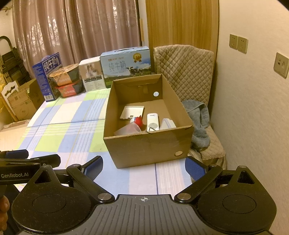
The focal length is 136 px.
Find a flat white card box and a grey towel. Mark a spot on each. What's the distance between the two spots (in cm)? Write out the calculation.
Flat white card box: at (132, 112), depth ≈ 56.5 cm
Grey towel: at (198, 123), depth ≈ 83.6 cm
Gap across the image ≈ 41.0 cm
Depth gap = 83.6 - 56.5 = 27.1 cm
Straight-line distance = sqrt(gap across the image^2 + depth gap^2) = sqrt(41.0^2 + 27.1^2) = 49.1 cm
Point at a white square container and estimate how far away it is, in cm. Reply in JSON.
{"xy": [168, 124], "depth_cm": 41.0}
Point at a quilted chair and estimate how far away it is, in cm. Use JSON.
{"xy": [186, 72], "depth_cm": 82.7}
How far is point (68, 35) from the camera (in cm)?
121.6
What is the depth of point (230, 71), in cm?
70.4
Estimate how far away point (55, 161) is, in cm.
15.3
